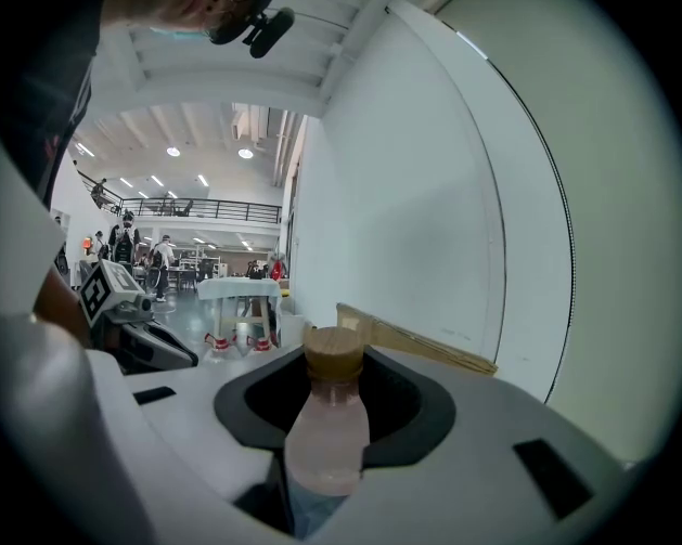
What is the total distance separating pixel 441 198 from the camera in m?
0.30

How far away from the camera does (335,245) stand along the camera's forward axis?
842 millimetres

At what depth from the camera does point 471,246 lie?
247 mm

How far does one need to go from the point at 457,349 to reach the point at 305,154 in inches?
106.28

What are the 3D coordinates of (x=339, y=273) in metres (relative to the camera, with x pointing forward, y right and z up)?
(0.767, -0.005, -0.005)

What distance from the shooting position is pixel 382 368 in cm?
7.8

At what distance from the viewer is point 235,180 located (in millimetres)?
5229

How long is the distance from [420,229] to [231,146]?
23.440ft

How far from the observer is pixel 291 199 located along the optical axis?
19.023 feet

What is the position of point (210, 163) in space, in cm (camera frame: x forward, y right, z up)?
(442.8, -488.3, 409.0)

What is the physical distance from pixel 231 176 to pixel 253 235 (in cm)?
255.7

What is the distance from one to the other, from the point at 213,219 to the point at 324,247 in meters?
6.90

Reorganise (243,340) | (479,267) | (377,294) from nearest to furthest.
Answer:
(479,267) < (377,294) < (243,340)

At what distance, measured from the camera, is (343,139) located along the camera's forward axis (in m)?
0.83

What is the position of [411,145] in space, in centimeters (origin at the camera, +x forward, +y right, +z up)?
(36.7, 19.8, 35.4)

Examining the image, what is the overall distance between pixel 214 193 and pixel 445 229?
770.0cm

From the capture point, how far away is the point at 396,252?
434 mm

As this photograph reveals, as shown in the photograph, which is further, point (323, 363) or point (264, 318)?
point (264, 318)

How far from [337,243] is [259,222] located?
21.047 feet

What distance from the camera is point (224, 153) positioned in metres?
4.44

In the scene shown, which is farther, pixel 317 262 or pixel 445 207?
pixel 317 262

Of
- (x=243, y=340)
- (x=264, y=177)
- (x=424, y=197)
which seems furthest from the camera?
(x=264, y=177)
